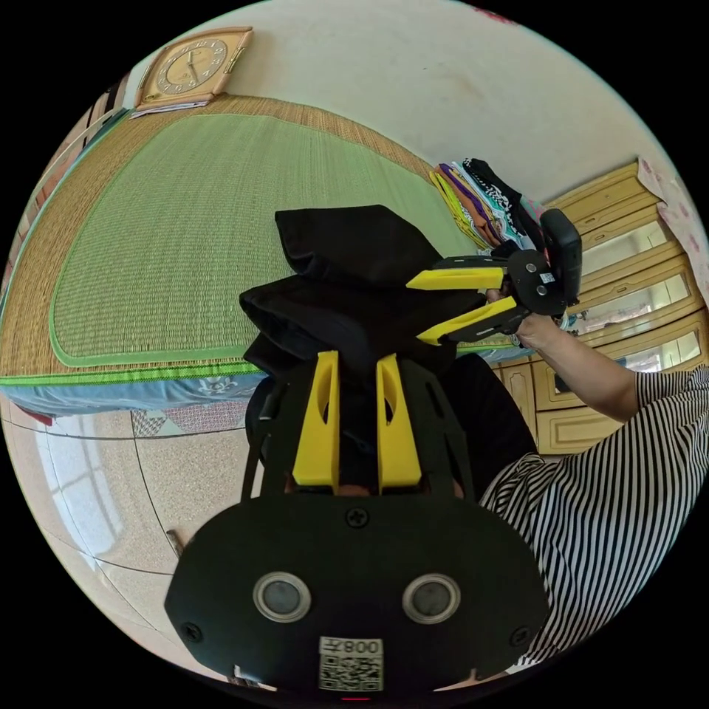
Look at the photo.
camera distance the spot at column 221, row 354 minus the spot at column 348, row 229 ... -0.128 meters
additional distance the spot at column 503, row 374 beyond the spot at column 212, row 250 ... 1.485 meters
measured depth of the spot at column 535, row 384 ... 1.440 meters
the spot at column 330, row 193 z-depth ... 0.451 meters
